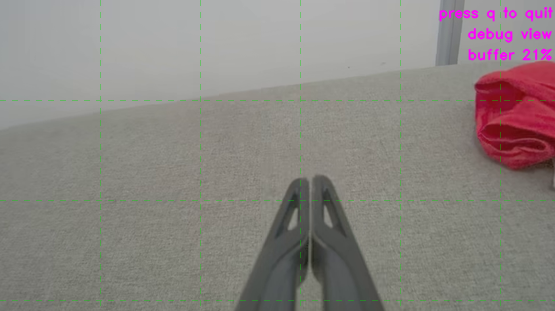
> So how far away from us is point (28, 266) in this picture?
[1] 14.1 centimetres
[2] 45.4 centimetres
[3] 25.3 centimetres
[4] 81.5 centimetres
[3] 25.3 centimetres
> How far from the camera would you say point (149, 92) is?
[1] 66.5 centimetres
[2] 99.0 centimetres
[1] 66.5 centimetres
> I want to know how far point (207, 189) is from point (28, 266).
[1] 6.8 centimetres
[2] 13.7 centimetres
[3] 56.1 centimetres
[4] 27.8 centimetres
[2] 13.7 centimetres
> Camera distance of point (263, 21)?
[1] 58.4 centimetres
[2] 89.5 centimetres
[1] 58.4 centimetres
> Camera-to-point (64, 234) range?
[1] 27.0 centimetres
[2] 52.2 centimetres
[1] 27.0 centimetres
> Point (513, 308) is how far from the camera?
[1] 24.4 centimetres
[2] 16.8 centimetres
[2] 16.8 centimetres
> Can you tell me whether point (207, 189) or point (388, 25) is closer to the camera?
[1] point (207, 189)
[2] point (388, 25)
[1] point (207, 189)
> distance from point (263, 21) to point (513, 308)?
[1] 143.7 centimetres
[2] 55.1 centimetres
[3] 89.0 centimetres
[2] 55.1 centimetres
